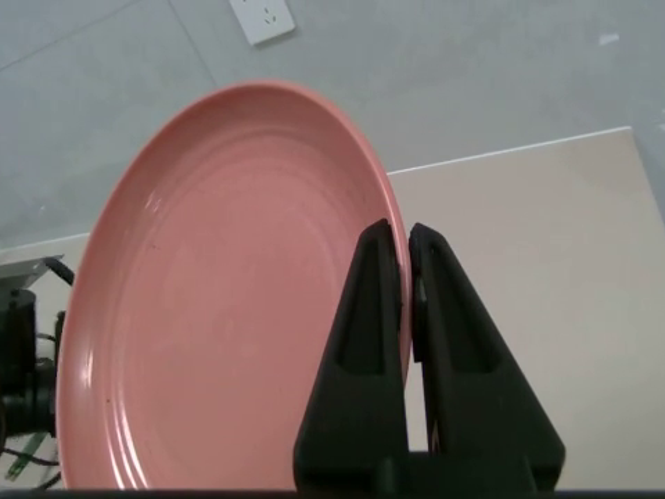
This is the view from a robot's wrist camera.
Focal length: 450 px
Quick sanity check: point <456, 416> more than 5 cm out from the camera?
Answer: Yes
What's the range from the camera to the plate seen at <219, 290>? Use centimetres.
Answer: 17.1 cm, roughly.
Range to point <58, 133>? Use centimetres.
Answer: Approximately 96.6 cm.
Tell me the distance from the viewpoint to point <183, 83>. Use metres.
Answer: That's 0.787 m.
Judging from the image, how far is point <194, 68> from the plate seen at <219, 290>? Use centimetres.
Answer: Approximately 68.7 cm.
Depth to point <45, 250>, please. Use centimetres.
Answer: 122.6 cm, roughly.
